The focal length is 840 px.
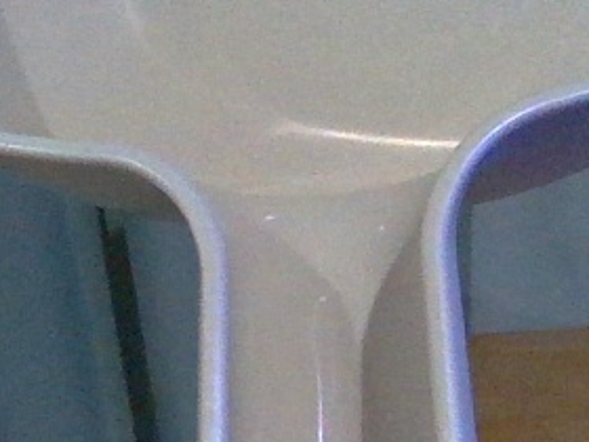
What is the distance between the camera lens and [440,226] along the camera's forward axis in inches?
3.40

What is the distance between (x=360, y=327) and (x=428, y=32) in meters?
0.092

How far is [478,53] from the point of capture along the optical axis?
0.173 m

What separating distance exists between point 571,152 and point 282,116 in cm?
7.6

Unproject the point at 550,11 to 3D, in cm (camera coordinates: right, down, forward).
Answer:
(5.0, -4.1, 17.3)

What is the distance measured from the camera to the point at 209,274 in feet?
0.289

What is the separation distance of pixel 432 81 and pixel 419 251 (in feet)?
0.301

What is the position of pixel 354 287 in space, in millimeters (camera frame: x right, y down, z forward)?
(7, 8, 104)

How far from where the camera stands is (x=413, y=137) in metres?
0.169

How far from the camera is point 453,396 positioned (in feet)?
0.258

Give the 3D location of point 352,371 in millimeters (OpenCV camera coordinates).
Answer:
(7, 18, 98)

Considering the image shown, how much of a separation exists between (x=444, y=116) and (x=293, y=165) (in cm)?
3.1

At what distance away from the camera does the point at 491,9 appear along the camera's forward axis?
17.5 centimetres

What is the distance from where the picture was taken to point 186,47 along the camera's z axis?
0.183 meters

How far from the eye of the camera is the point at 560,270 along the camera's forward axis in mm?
775

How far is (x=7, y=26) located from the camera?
7.52 inches
